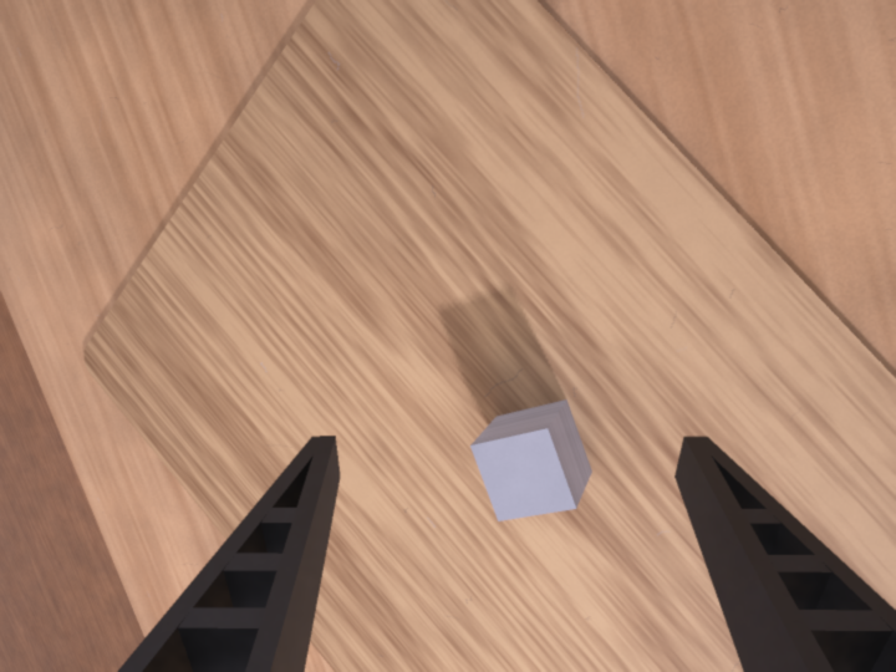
Input: What forward advance puts the fingertips level with the cube? A rough figure will do.
Output: 0.04 metres in the pointing direction.
Input: the 3d offset from hand to the point at (747,97) in hand frame
A rough figure will do.
Output: Move the gripper 0.06 metres right, 0.05 metres up and 0.08 metres forward.
Input: In the wrist camera image, what side-to-side and up-down translation aligns the tool tip with the cube? A rough figure will do.
Output: Correction is 0.01 metres right and 0.04 metres down.
